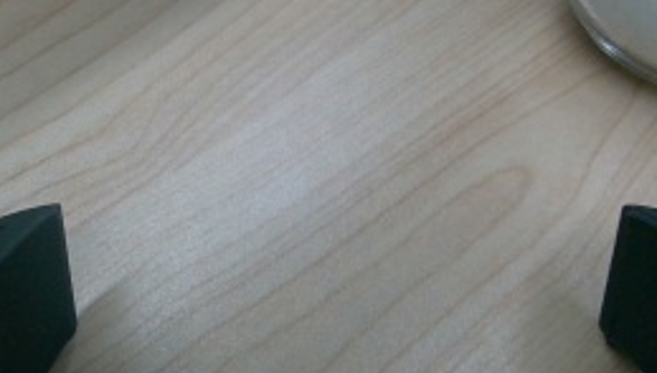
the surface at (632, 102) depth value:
15.5 cm
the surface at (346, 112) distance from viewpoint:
14.7 cm
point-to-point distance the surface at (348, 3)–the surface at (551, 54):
6.1 cm
